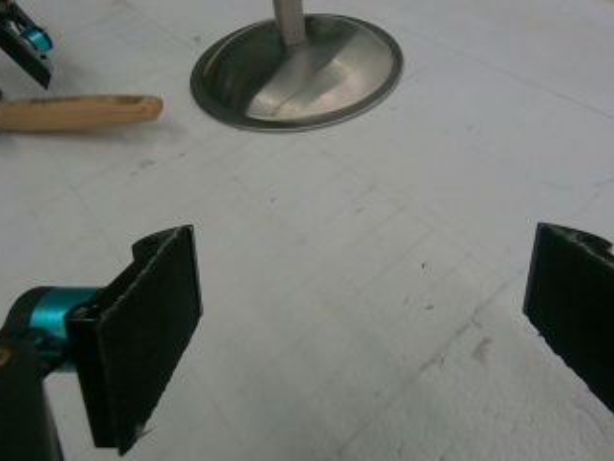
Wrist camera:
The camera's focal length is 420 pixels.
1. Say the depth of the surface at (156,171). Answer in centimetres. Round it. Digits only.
24
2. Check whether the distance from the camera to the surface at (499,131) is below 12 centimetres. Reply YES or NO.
NO.
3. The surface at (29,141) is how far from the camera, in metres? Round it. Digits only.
0.27
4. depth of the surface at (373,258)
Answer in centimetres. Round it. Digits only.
18
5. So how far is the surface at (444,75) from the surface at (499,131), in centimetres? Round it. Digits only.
6
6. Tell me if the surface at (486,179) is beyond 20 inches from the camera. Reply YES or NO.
NO.
